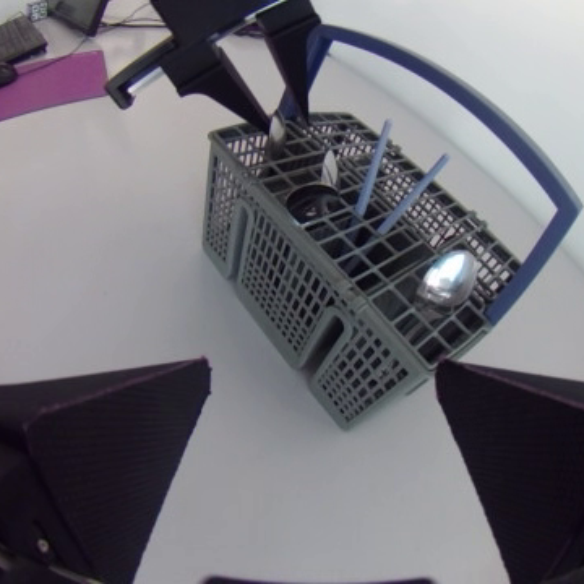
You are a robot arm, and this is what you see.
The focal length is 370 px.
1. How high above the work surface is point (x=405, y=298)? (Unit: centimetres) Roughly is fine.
Around 12 cm
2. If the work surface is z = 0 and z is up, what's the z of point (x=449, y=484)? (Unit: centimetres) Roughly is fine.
Around 0 cm
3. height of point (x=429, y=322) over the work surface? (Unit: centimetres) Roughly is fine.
Around 12 cm
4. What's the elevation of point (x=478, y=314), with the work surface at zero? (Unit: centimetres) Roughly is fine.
Around 12 cm
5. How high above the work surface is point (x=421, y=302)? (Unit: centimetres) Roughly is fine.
Around 12 cm
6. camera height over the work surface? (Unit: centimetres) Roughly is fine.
Around 26 cm
